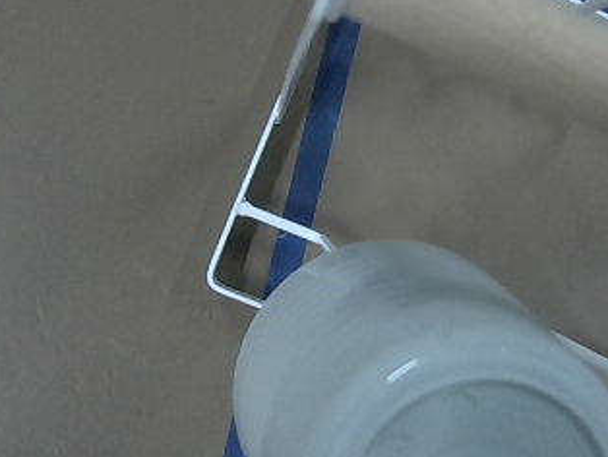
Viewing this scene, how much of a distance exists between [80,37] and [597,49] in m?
0.203

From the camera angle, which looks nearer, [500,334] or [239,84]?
[500,334]

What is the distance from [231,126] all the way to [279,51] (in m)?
0.029

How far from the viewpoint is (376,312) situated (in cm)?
15.7

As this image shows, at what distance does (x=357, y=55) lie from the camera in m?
0.291

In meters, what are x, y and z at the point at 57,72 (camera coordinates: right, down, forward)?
(-0.077, -0.049, 0.288)

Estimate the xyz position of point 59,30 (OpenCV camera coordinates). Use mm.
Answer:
(-77, -62, 288)

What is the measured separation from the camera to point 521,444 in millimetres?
137

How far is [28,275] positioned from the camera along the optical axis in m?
0.288

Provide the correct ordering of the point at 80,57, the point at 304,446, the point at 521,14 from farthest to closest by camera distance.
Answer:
the point at 80,57, the point at 304,446, the point at 521,14

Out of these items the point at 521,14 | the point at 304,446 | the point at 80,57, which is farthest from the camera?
the point at 80,57

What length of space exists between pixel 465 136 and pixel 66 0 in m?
0.134

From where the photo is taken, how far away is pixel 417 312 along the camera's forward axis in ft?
0.490

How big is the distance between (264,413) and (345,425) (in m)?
0.038

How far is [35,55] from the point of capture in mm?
287

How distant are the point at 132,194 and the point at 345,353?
0.156 m

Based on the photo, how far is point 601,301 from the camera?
29.7 cm

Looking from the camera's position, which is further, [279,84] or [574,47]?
[279,84]

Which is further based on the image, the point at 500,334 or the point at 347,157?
the point at 347,157

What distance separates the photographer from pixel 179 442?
292 mm

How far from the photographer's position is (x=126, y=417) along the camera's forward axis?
0.291 m

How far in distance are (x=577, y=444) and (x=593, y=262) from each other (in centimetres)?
17.0

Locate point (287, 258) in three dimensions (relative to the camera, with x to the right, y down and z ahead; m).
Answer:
(-0.005, 0.010, 0.291)
